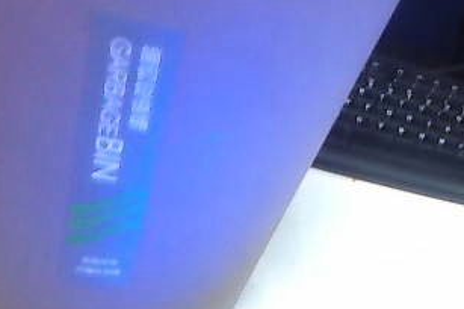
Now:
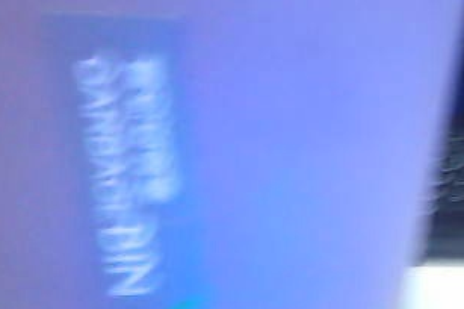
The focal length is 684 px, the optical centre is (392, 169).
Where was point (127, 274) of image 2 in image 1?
[101, 166]
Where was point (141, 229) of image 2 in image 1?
[120, 141]
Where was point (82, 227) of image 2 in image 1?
[81, 131]
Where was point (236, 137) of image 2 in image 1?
[201, 103]
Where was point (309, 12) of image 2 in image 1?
[267, 41]
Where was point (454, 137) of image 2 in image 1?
[374, 62]
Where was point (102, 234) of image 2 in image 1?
[93, 138]
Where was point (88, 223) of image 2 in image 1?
[86, 129]
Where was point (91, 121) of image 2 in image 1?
[106, 72]
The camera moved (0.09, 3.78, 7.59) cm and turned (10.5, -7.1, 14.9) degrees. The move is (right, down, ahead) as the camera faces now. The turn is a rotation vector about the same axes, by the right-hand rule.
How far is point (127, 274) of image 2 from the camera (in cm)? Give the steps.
In image 1: (101, 166)
Lens distortion: small
With the camera's turn undone = (101, 166) rotated by (-10.5, 7.1, -14.9) degrees = (215, 352)
Parallax in x = 215 − 127 = 88 px
Pixels from centre = 215 − 392 = -177 px
Depth = (focal length × move right − pixels from centre × move ahead) / parallax = (684 × 0.09 − (-177) × 7.59) / 88 = (61.56 − (-1343.43)) / 88 = 1404.99 / 88 = 16.0 cm
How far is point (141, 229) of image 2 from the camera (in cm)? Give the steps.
In image 1: (120, 141)
Lens distortion: small
With the camera's turn undone = (120, 141) rotated by (-10.5, 7.1, -14.9) degrees = (227, 323)
Parallax in y = 323 − 229 = 94 px
Pixels from centre = 323 − 169 = 154 px
Depth = (focal length × move down − pixels from centre × move ahead) / parallax = (684 × 3.78 − 154 × 7.59) / 94 = (2585.52 − 1168.86) / 94 = 1416.66 / 94 = 15.1 cm
